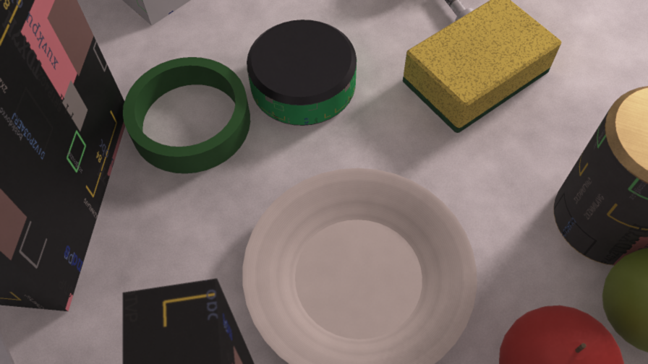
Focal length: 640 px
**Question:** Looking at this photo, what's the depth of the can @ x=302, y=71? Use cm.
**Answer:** Around 48.4cm

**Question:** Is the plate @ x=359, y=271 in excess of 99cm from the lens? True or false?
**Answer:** False

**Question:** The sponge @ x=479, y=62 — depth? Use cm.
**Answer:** Around 48.3cm

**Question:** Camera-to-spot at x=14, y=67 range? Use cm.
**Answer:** Around 34.2cm

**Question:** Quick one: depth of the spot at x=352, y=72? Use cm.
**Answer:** Around 48.6cm

